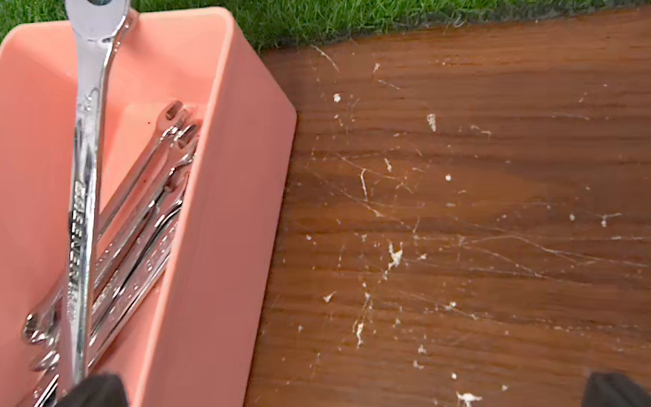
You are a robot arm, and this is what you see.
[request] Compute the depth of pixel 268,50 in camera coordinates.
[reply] 309 millimeters
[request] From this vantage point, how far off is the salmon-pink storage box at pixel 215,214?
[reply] 220 millimeters
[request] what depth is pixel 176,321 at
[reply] 202 millimeters
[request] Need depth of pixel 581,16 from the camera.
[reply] 242 millimeters
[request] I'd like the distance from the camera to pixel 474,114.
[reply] 252 millimeters
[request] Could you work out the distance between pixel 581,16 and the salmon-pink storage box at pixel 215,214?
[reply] 201 millimeters
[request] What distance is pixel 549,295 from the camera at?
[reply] 224 millimeters
